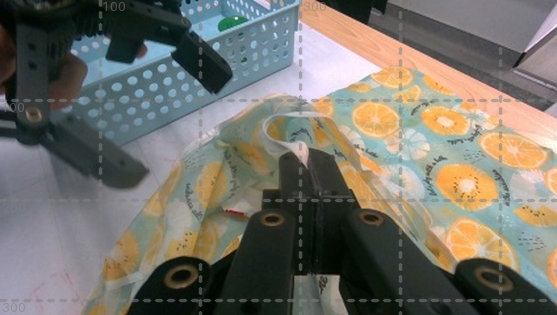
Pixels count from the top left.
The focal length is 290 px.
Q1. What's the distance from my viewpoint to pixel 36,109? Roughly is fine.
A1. Roughly 11 cm from the viewpoint.

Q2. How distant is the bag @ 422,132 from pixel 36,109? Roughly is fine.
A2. The distance is about 30 cm.

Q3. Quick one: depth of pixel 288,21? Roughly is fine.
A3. Looks like 32 cm.

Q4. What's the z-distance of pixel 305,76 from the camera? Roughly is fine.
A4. 37 cm from the camera.

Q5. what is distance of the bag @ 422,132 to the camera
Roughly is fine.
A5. Roughly 29 cm.

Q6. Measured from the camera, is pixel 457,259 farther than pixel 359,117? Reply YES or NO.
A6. NO

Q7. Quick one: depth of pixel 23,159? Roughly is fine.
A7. The depth is 30 cm.

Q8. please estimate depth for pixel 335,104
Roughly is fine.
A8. It's roughly 32 cm from the lens.

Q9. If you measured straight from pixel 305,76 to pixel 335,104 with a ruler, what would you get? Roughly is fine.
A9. They're about 7 cm apart.

